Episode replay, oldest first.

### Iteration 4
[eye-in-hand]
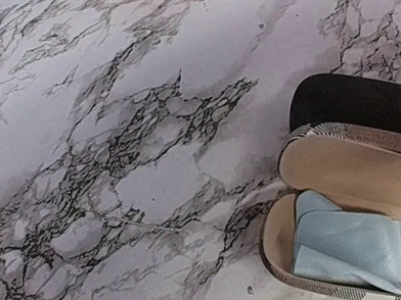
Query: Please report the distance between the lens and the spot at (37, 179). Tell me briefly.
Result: It's roughly 9.3 inches from the lens.
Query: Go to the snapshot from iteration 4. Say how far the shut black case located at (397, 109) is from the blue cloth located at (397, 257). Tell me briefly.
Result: Looks like 3.5 inches.
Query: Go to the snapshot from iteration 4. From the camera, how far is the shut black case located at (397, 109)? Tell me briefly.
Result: Approximately 7.2 inches.

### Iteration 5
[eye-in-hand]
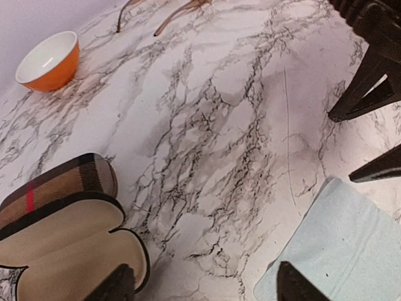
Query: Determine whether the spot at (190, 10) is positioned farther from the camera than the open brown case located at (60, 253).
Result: yes
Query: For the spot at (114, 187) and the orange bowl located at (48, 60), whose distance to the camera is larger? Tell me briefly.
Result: The orange bowl located at (48, 60) is further away.
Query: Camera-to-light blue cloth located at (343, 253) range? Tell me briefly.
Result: About 6.6 inches.

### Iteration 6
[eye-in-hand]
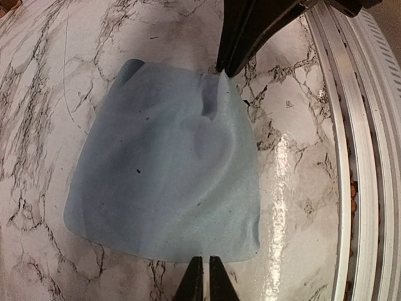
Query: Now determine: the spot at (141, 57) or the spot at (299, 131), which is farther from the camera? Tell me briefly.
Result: The spot at (141, 57) is the more distant one.
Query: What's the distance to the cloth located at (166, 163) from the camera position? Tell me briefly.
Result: Approximately 5.2 inches.
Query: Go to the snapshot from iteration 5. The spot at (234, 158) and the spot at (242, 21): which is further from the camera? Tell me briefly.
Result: the spot at (242, 21)
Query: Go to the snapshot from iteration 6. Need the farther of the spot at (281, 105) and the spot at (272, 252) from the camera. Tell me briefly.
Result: The spot at (281, 105) sits farther back.
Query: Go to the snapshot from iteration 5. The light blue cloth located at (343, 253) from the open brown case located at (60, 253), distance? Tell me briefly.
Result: 10.4 inches
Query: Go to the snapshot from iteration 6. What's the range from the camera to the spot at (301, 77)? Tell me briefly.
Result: That's 6.0 inches.
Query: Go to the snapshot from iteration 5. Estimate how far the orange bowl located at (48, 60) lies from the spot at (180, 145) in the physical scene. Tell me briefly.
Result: Straight line: 11.4 inches.
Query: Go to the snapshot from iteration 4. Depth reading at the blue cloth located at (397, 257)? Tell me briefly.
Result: 6.6 inches or so.
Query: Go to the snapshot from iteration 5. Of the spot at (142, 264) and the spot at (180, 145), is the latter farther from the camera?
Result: yes
